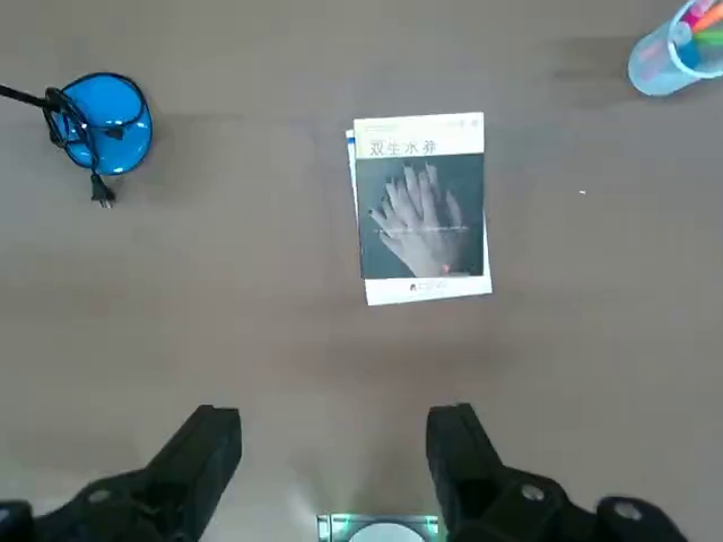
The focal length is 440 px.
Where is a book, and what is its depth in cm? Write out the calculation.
Location: (415, 166)
Edge pixels: (414, 116), (424, 300)
Size in the image = √((424 − 414)² + (300 − 116)²) = 184 px
Real size ≈ 24.2 cm
Depth = focal length × real size ÷ size in the image = 440 × 24.2 ÷ 184 = 57.9 cm
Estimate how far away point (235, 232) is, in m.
0.653
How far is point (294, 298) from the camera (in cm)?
66.4
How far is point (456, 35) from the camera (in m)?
0.588
